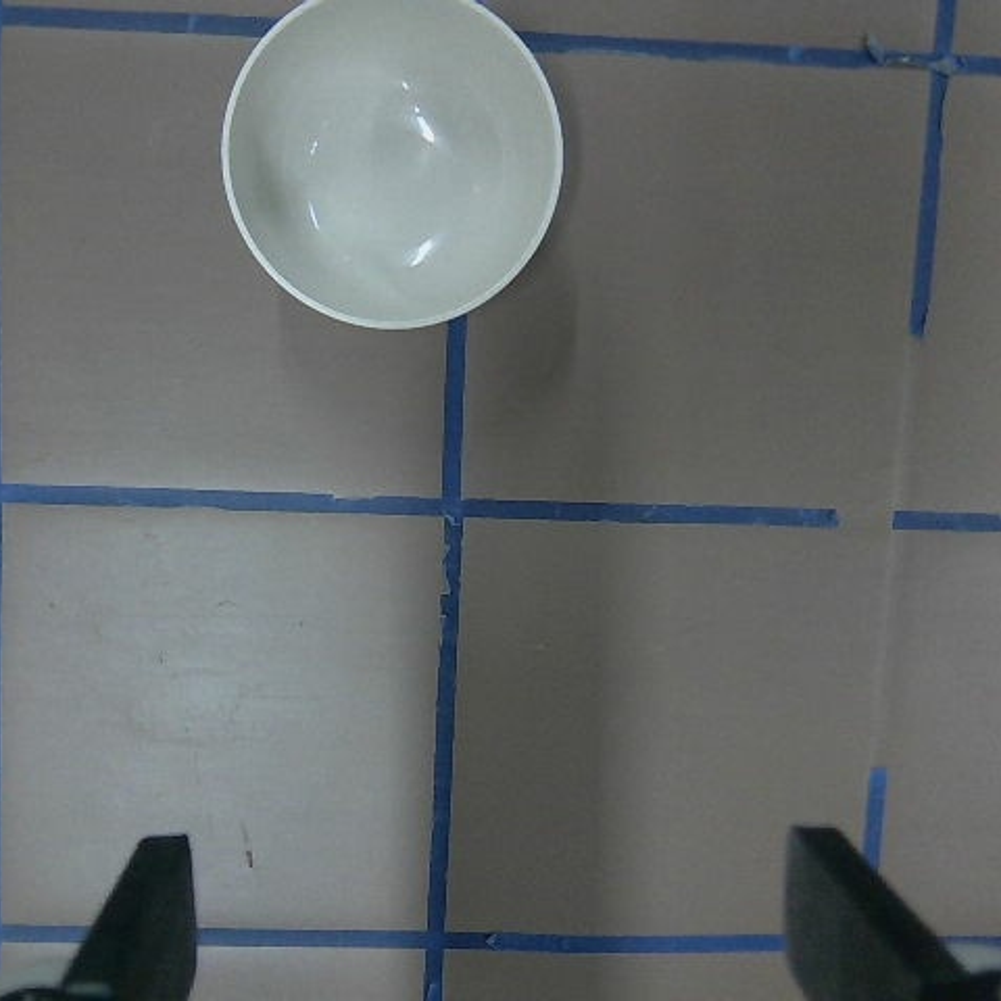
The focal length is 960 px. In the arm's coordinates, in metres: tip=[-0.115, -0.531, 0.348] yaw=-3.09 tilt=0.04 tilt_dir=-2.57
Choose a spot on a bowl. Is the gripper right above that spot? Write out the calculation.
Bowl: pixel (395, 151)
Where the gripper would land: (409, 555)
Offset right in the picture ≈ -0.005 m
Offset up in the picture ≈ 0.208 m
Picture right, in the arm's axes = (cos(yaw), sin(yaw)) = (cos(-3.09), sin(-3.09)) = (-0.999, -0.052)
Picture up, in the arm's axes = (-sin(yaw), cos(yaw)) = (0.052, -0.999)
Move = offset right * picture right + offset up * picture up = -0.005 * (-0.999, -0.052) + 0.208 * (0.052, -0.999) = (0.016, -0.208) m
Goal = tip + move = (-0.115, -0.531) + (0.016, -0.208) = (-0.099, -0.739) m
Distance to move = sqrt(0.016^2 + (-0.208)^2) = 0.209 m
Lined up (within 0.02 m)? 0.209 >= 0.02, so no
